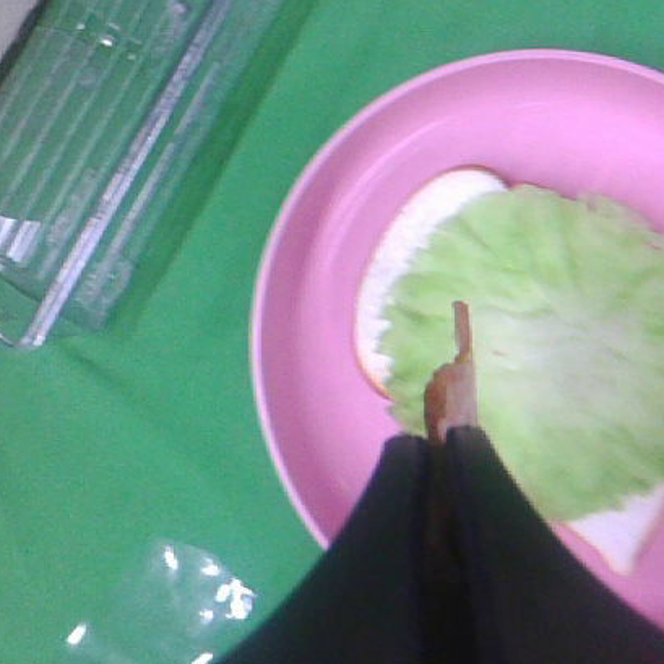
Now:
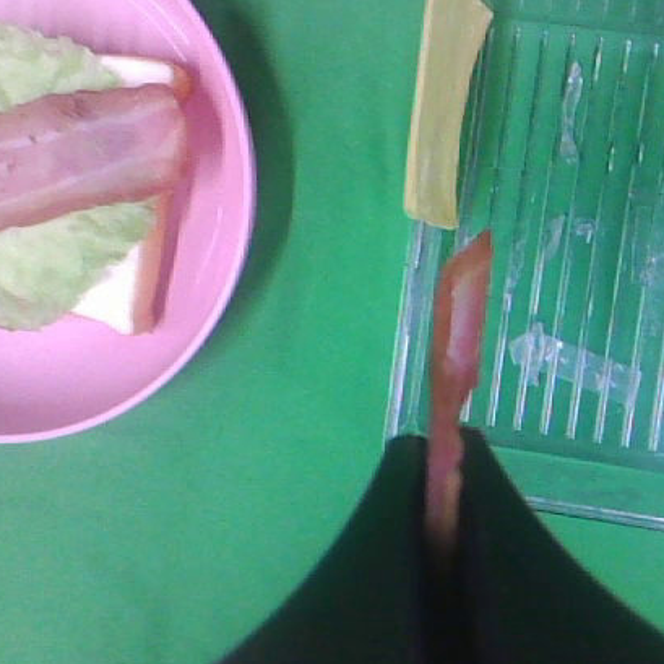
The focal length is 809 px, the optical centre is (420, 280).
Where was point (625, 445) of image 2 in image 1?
out of view
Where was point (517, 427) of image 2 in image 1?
out of view
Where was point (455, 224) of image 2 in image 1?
out of view
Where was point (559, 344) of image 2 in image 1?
out of view
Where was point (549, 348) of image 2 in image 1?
out of view
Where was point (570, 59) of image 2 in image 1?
out of view
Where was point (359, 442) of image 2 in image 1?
out of view
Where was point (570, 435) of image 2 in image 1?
out of view
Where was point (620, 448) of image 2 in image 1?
out of view
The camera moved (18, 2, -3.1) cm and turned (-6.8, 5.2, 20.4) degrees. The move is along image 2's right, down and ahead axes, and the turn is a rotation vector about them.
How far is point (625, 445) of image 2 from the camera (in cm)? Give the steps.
In image 1: out of view, so can't triangulate
Estimated depth ≈ 33.6 cm
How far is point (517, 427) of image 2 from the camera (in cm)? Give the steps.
In image 1: out of view, so can't triangulate
Estimated depth ≈ 33.8 cm
